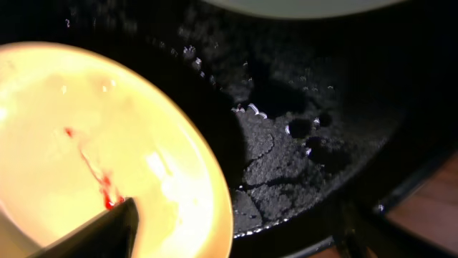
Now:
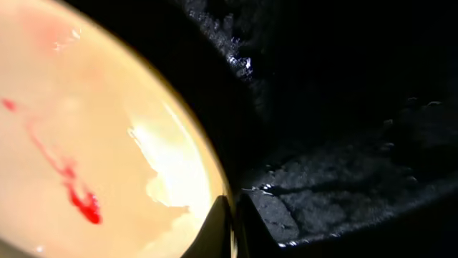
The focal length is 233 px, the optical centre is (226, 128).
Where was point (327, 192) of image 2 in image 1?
[277, 185]
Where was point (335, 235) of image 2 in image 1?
[286, 219]
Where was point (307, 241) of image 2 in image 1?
[268, 227]
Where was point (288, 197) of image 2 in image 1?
[252, 191]
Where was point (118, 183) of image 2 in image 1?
[130, 184]
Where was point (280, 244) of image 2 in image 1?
[249, 233]
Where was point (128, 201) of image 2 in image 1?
[136, 198]
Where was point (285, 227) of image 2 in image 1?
[252, 217]
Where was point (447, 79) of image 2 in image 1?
[330, 111]
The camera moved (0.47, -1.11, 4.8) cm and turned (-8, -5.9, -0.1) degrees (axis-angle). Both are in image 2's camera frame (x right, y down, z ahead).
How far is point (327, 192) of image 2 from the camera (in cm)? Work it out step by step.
In image 1: (277, 185)
Lens distortion: small
Without the rotation = (277, 185) rotated by (8, 5.9, 0.1) degrees = (301, 153)
Disparity in y = 153 - 192 = -39 px
Pixels from centre = 153 - 128 = 25 px
Depth = (focal length * move down - pixels from centre * move ahead) / disparity = (233 * (-1.11) - 25 * 4.8) / (-39) = (-258.63 - 120) / (-39) = -378.63 / (-39) = 9.7 cm
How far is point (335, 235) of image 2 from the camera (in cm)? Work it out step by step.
In image 1: (286, 219)
Lens distortion: small
Without the rotation = (286, 219) rotated by (8, 5.9, 0.1) degrees = (309, 186)
Disparity in y = 186 - 235 = -49 px
Pixels from centre = 186 - 128 = 58 px
Depth = (focal length * move down - pixels from centre * move ahead) / disparity = (233 * (-1.11) - 58 * 4.8) / (-49) = (-258.63 - 278.4) / (-49) = -537.03 / (-49) = 11.0 cm
